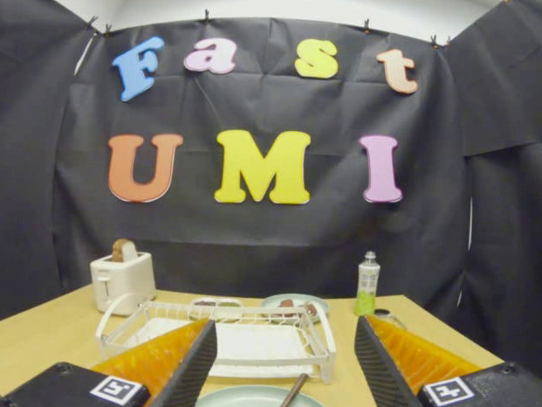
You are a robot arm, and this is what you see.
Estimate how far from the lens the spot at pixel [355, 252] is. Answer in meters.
Approximately 1.002 m.
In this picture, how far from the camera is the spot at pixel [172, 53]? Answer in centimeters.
That's 100.6 cm.
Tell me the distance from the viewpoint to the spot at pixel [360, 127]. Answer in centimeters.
I'd estimate 103.8 cm.
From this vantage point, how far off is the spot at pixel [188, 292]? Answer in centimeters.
It's about 96.8 cm away.
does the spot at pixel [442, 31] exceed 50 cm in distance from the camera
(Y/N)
Y.
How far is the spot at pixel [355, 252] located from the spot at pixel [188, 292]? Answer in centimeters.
Straight line: 64.6 cm.
